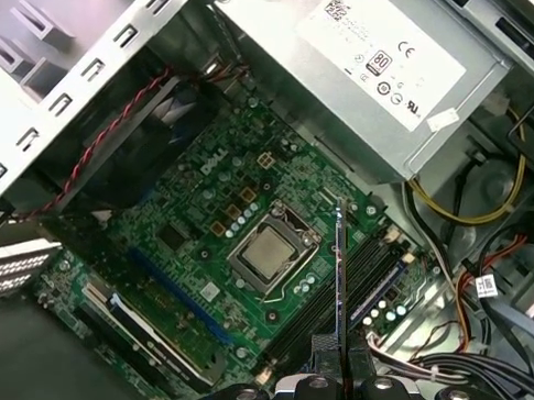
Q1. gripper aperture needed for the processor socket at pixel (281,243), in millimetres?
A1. 66mm

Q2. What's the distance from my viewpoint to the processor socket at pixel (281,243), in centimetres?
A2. 35.3cm

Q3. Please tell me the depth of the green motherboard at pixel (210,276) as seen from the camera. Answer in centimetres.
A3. 35.5cm

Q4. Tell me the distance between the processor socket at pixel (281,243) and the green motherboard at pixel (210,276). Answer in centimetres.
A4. 6.4cm

